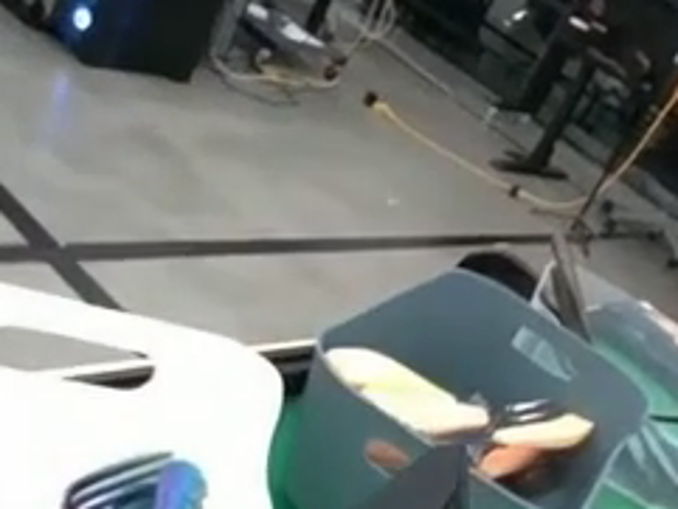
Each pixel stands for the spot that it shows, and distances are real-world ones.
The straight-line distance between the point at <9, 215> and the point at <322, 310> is 0.77 m.
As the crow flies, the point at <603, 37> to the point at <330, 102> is 1.49 m.
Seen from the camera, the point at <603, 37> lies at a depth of 4.68 m.
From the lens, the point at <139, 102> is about 3.32 m away.
